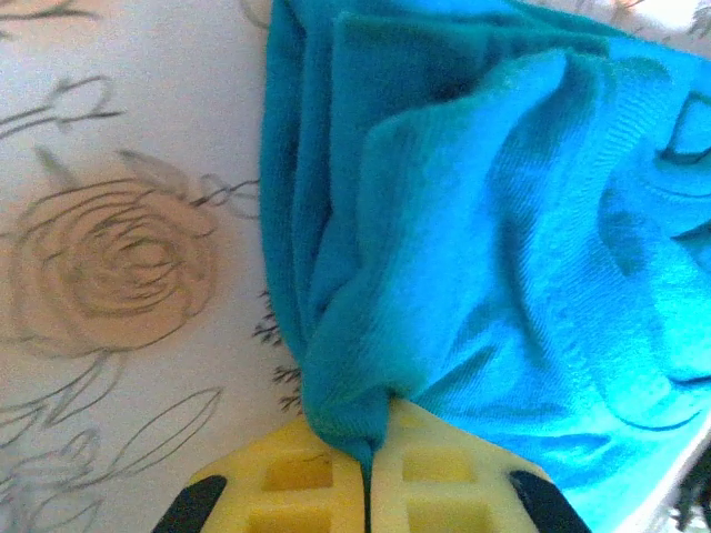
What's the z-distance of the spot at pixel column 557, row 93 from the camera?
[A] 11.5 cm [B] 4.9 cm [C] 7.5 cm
[C] 7.5 cm
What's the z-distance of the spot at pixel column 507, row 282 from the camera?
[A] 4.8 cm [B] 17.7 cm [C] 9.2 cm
[C] 9.2 cm
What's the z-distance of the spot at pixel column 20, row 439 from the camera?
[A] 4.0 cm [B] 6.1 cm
[B] 6.1 cm
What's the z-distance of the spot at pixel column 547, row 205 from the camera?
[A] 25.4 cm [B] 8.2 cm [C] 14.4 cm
[B] 8.2 cm
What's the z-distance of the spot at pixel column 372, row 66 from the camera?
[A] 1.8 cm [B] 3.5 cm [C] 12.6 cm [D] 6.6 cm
[D] 6.6 cm
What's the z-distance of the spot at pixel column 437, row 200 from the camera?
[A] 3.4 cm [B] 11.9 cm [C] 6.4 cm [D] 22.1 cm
[C] 6.4 cm
